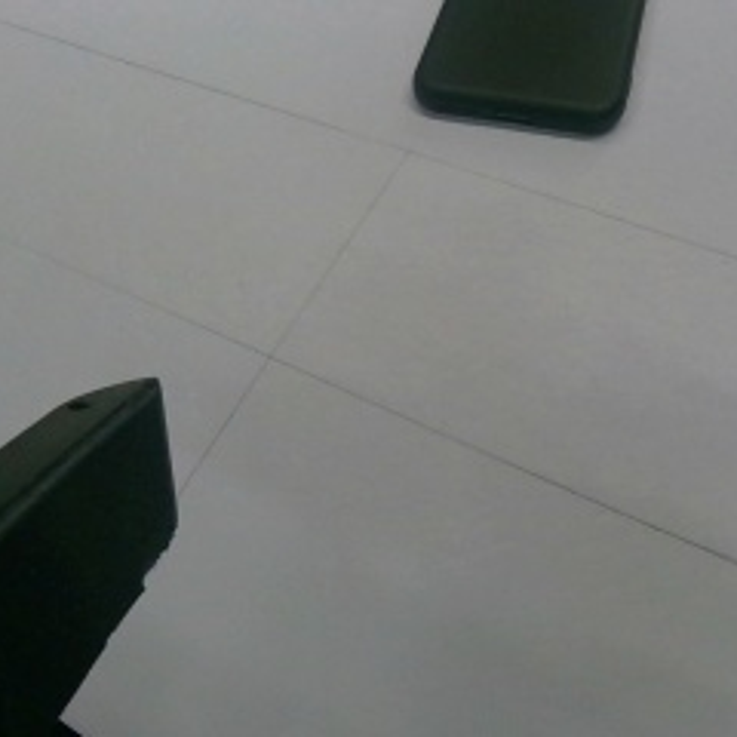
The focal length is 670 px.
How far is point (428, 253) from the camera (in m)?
0.223
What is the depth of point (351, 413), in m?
0.200
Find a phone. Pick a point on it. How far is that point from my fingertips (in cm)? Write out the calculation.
Where the fingertips would meet: at (487, 406), depth ≈ 11.2 cm
Phone: at (529, 62), depth ≈ 24.8 cm
Ahead = object depth - fingertip depth = 24.8 - 11.2 = 13.6 cm
Right of the fingertips ≈ 2.6 cm
Down from the fingertips ≈ -12.0 cm
Distance = √(ahead² + right² + down²) = √(13.6² + 2.6² + (-12.0)²) = 18.3 cm
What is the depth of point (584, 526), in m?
0.179
